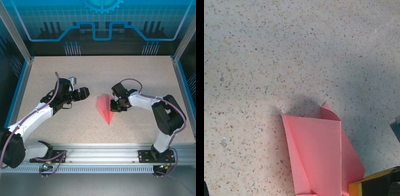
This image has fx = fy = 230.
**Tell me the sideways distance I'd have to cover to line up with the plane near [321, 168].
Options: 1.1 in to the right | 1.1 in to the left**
1.1 in to the right

